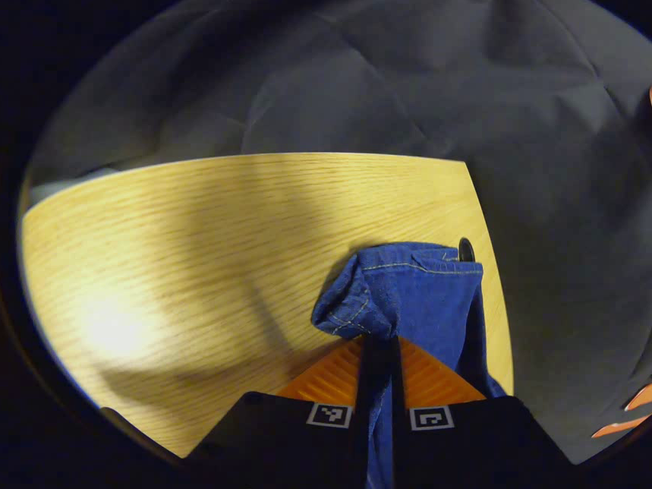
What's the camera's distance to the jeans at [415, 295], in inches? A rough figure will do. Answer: 6 in.
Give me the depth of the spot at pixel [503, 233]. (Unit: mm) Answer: Maybe 329 mm.
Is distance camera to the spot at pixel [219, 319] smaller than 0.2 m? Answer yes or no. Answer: yes
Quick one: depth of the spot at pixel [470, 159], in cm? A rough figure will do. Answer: The spot at pixel [470, 159] sits about 33 cm away.
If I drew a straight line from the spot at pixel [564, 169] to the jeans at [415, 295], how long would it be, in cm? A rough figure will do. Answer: 33 cm or so.
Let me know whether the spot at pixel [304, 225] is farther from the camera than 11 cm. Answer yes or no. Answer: yes
